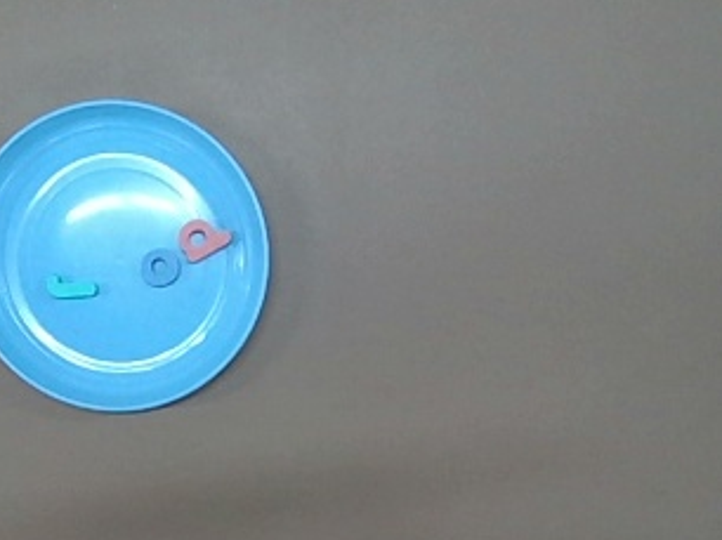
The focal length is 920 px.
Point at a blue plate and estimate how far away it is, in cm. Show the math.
Pixel: (116, 354)
Endpoints: (115, 102), (115, 411)
Span in pixels = 411 − 102 = 309 px
Real span ≈ 19.8 cm
Distance from the camera = focal length × real span / span in pixels = 920 × 19.8 / 309 = 59.0 cm
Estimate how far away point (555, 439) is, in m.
0.628
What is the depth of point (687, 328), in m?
0.617
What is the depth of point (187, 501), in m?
0.634
